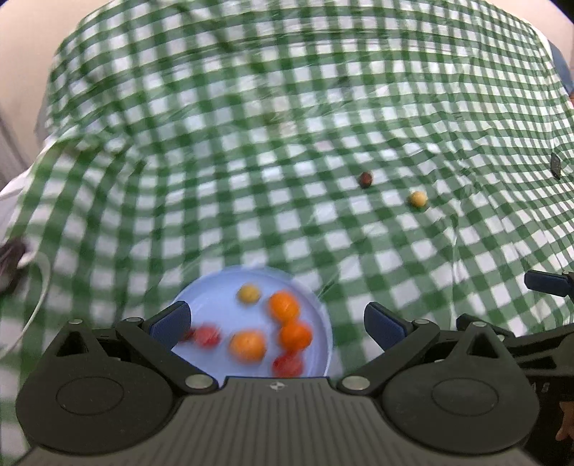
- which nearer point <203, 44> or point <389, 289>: Point <389, 289>
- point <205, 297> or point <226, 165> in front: Point <205, 297>
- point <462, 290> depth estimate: 30.2 cm
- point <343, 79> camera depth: 50.6 cm
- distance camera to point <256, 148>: 52.5 cm
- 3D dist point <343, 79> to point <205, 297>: 52.4 cm
